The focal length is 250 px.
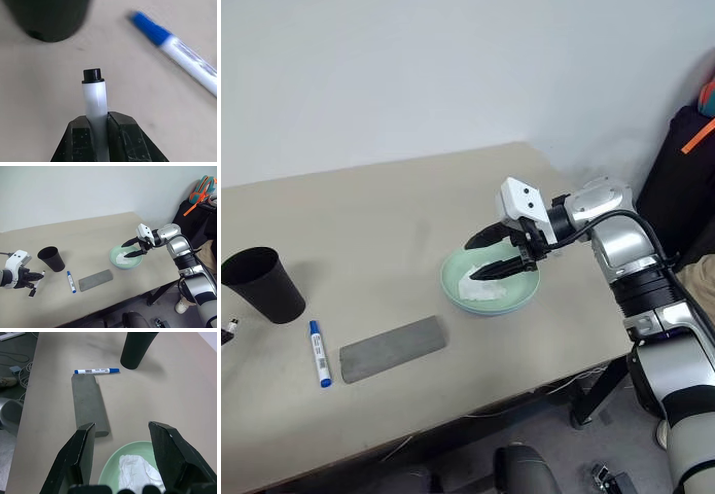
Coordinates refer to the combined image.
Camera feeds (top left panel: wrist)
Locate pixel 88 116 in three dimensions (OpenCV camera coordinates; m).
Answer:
(-0.008, 0.014, 0.095)

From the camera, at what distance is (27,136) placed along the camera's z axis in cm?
14.0

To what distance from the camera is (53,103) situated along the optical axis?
5.81 inches

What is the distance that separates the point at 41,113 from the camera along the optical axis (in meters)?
0.144

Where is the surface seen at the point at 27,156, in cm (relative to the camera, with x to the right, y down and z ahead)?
(-4.8, 4.5, 13.8)

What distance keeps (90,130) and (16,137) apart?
0.077 metres

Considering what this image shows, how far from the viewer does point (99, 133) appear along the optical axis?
94 mm

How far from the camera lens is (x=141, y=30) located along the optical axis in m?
0.167

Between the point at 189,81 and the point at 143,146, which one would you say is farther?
the point at 189,81

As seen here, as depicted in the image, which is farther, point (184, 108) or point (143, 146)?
point (184, 108)

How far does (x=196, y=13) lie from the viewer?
0.180m

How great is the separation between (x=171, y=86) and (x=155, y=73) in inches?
0.54

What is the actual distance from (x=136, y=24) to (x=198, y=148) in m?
0.090

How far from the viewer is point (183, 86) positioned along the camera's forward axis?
169mm

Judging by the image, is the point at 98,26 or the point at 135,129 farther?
the point at 98,26

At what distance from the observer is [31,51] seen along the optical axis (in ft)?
0.493

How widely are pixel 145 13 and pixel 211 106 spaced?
0.076 m
